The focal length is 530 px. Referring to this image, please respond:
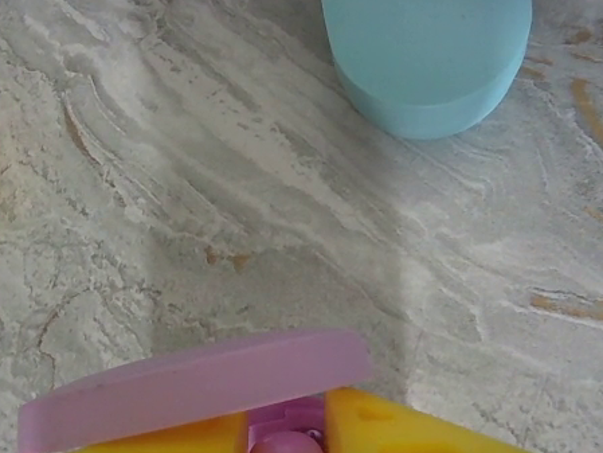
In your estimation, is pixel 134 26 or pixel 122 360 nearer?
pixel 122 360

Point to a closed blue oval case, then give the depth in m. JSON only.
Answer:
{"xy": [427, 8], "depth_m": 0.102}

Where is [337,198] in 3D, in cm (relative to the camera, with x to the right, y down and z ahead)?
(0.9, -0.7, 12.5)

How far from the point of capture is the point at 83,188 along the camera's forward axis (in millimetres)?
142

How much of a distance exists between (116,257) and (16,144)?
5.1 cm

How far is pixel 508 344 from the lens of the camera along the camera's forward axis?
0.362 ft

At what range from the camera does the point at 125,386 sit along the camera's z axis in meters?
0.069

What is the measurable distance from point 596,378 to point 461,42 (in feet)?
0.233

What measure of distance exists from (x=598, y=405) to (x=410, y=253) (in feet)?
0.153

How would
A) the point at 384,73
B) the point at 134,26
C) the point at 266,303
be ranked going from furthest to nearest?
the point at 134,26 → the point at 266,303 → the point at 384,73

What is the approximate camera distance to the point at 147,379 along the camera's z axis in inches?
2.70

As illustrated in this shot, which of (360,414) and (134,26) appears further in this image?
(134,26)

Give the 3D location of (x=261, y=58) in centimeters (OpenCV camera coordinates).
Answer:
(-1.1, -4.5, 13.8)

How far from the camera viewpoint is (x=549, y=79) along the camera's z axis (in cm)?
12.0

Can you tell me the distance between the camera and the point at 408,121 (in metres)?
0.108

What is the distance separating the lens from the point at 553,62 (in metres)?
0.121

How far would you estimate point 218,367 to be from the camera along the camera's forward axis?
0.069 metres
